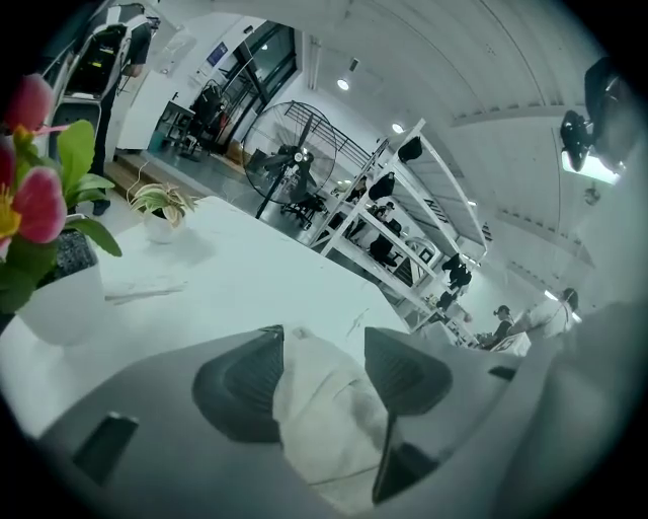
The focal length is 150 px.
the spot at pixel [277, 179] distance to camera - 112 cm.
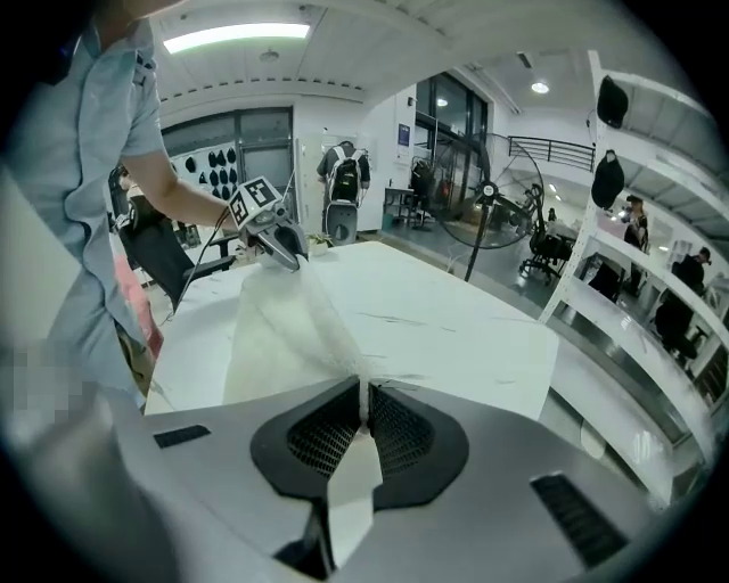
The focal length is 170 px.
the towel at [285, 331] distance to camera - 26 cm.
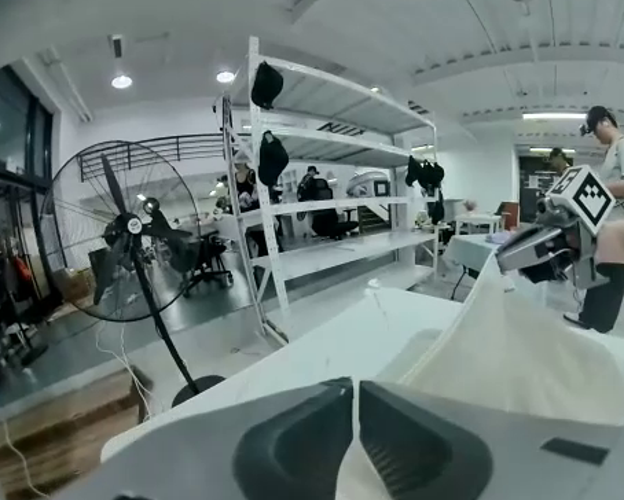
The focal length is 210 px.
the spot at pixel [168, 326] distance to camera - 154 cm.
